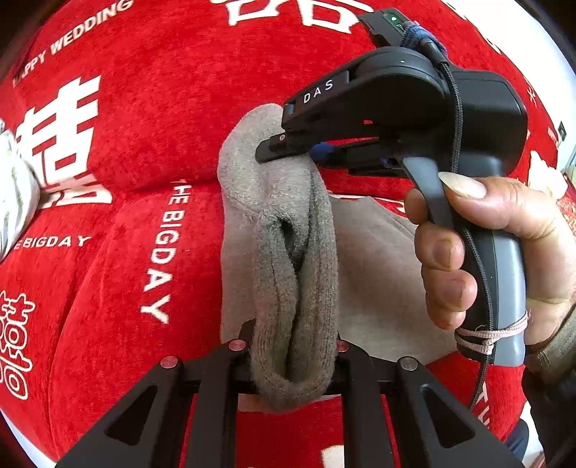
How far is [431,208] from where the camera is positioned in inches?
3.29

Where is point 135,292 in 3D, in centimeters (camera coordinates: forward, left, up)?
(20.6, 17.7, -5.3)

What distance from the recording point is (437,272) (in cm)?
8.3

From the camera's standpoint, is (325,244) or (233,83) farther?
(233,83)

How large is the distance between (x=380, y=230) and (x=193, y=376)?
32.2cm

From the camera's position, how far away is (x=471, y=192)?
0.062m

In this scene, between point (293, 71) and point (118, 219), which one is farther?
point (118, 219)

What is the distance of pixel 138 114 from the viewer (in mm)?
242

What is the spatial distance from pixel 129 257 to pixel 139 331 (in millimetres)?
115

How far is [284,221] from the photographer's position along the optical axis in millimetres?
118

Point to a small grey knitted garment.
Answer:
(284, 259)

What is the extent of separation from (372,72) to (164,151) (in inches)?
12.37

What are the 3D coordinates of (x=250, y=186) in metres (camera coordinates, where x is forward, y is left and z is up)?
(0.154, 0.028, 0.043)

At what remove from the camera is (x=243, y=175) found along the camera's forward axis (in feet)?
0.525

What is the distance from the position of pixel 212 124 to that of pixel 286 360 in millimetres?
303

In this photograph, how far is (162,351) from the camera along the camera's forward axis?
16.7 cm

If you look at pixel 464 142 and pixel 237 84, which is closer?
pixel 464 142

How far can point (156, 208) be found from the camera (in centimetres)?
32.3
